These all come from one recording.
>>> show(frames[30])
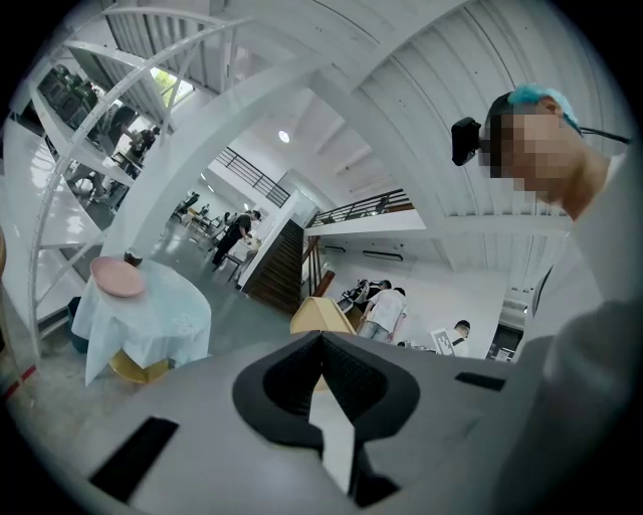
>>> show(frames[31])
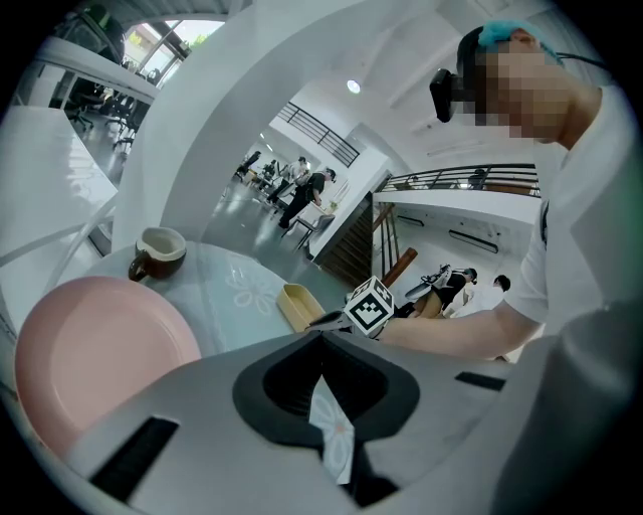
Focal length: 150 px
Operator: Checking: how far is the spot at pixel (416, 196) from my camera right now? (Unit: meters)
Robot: About 3.27 meters.
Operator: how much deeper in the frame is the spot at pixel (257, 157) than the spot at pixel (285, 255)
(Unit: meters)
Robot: About 1.87 meters.
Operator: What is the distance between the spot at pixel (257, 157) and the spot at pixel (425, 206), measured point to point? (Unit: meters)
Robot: About 4.87 meters.
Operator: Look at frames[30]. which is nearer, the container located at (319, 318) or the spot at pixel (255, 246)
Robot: The container located at (319, 318).
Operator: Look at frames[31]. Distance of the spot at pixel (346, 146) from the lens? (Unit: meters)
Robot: About 4.76 meters.
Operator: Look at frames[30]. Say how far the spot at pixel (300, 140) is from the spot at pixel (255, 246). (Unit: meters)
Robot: About 5.12 meters.
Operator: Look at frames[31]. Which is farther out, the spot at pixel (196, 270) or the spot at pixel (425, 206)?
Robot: The spot at pixel (425, 206).
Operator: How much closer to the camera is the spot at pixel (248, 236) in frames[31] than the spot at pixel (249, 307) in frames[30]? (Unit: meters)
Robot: 0.48 meters.
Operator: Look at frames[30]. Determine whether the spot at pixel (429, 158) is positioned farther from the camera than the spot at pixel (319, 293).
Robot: No.
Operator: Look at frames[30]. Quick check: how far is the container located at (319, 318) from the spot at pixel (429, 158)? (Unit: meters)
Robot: About 2.04 meters.
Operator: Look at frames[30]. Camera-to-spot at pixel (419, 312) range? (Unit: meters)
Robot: About 2.40 meters.
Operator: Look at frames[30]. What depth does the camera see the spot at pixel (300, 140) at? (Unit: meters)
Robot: About 5.30 meters.
